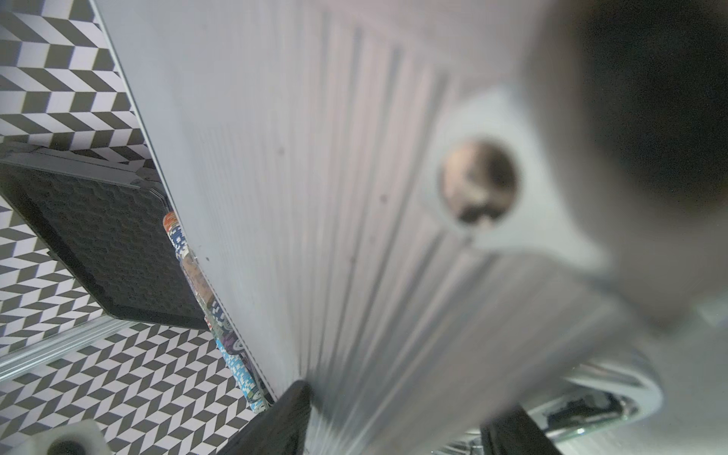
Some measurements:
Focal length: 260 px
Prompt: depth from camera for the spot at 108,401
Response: approximately 21 in

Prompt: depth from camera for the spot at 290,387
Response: approximately 4 in

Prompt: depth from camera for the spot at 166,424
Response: approximately 20 in

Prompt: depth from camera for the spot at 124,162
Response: approximately 15 in

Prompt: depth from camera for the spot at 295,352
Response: approximately 4 in

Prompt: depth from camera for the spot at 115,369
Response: approximately 22 in

